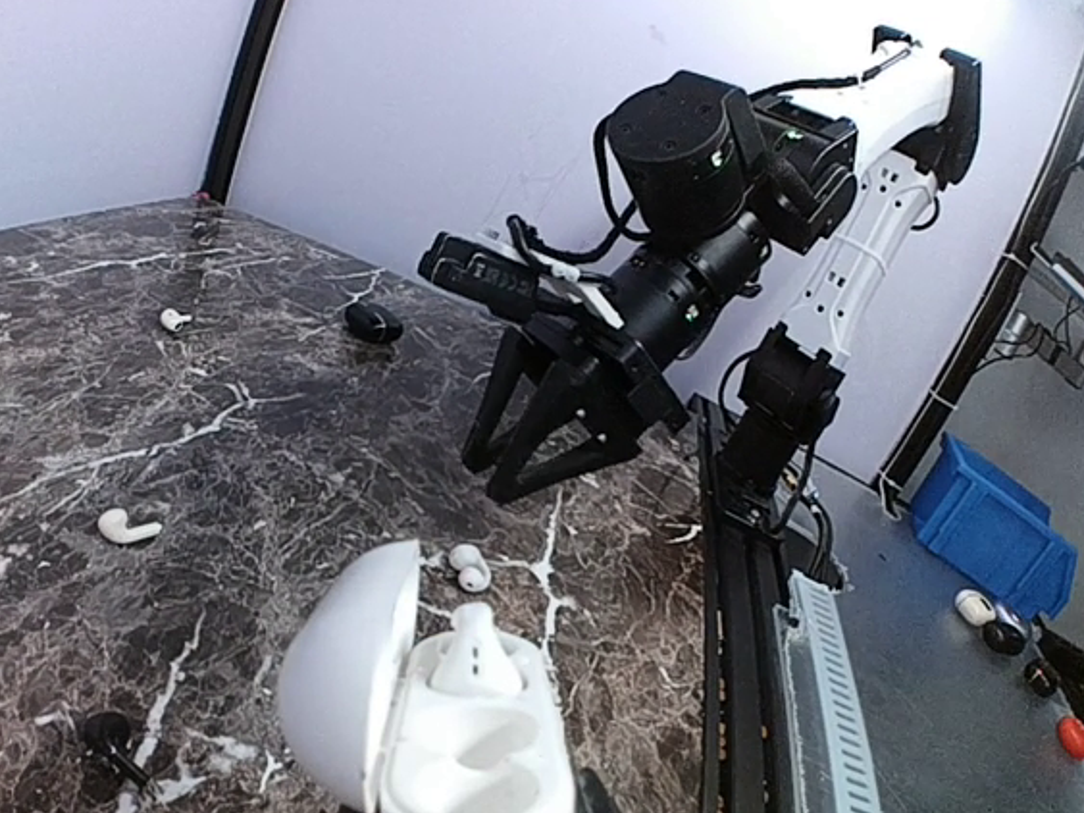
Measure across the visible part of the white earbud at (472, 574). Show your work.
True size ≈ 2.6 cm
Endpoints: (460, 546), (480, 590)
Size in pixels = √((480 - 460)² + (590 - 546)²) = 48 px
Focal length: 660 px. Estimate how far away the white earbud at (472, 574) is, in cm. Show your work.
Depth = focal length · true size / size in pixels = 660 · 2.6 / 48 = 35.8 cm
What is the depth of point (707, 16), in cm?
61.1
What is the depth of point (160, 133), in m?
0.714
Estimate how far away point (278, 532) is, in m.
0.331
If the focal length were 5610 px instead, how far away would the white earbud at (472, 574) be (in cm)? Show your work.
Depth = focal length · true size / size in pixels = 5610 · 2.6 / 48 = 303.9 cm
